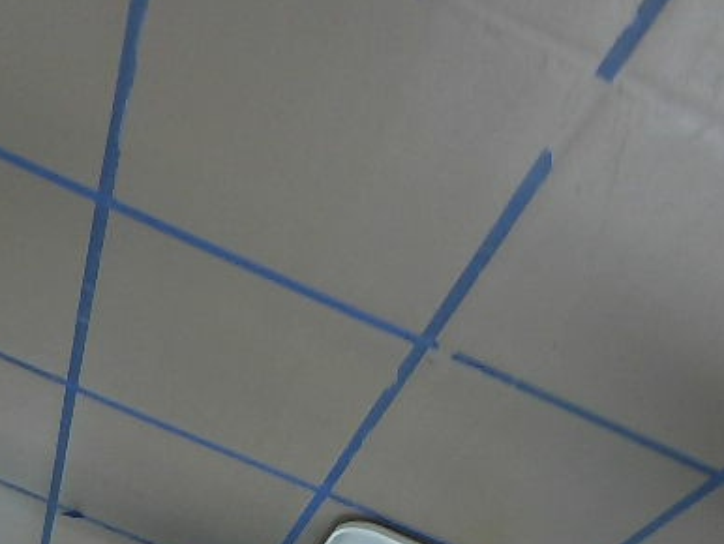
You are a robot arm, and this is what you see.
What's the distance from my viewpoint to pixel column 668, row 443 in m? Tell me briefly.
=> Approximately 0.60 m.
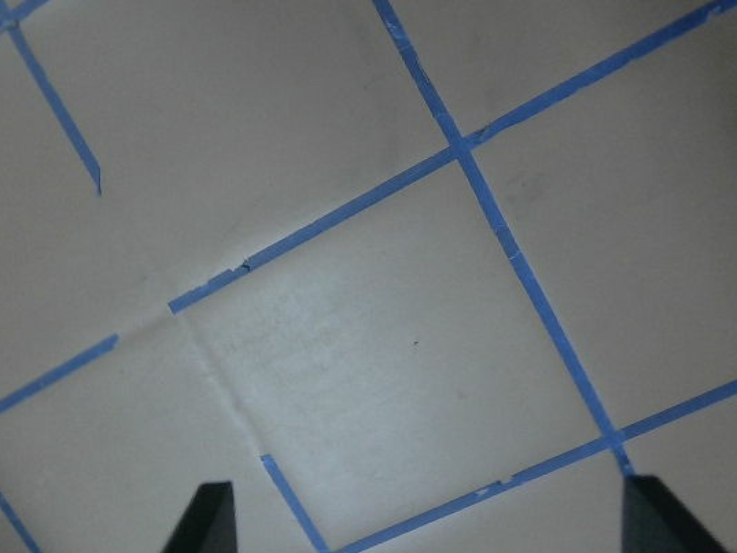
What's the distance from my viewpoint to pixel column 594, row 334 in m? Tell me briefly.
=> Approximately 0.45 m.
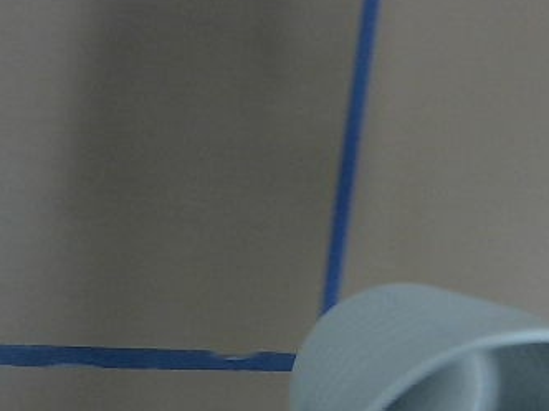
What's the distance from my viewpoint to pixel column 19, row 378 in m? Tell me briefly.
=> Approximately 0.36 m.
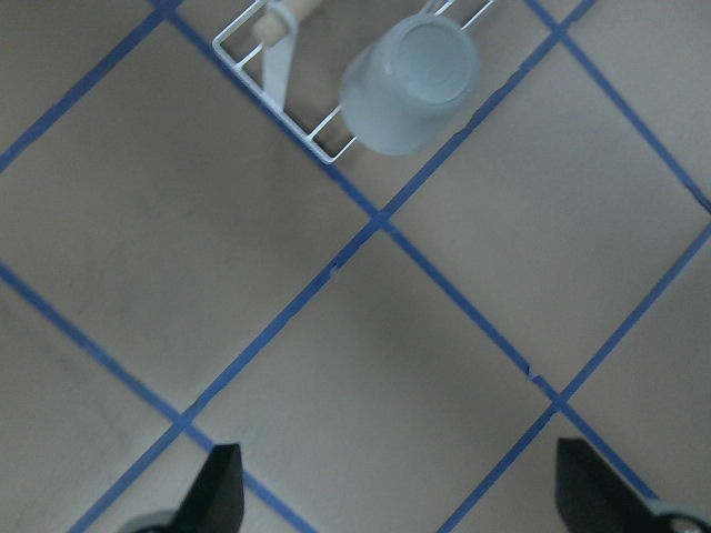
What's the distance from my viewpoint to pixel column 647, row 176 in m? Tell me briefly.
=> Approximately 0.49 m.
